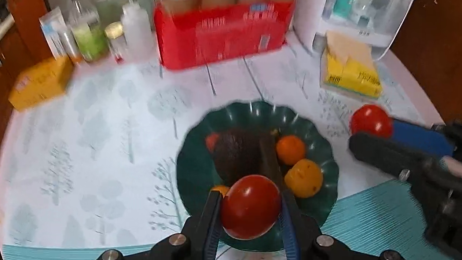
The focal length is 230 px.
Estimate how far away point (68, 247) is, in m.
0.235
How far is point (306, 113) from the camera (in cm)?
40.9
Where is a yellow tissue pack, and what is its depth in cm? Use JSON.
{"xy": [351, 68], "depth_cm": 40.5}
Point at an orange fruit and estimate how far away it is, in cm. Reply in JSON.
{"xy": [291, 149], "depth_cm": 32.0}
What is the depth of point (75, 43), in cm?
37.9
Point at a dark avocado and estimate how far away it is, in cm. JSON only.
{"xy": [235, 155], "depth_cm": 28.8}
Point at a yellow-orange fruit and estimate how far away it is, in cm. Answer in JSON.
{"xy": [304, 178], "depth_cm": 28.6}
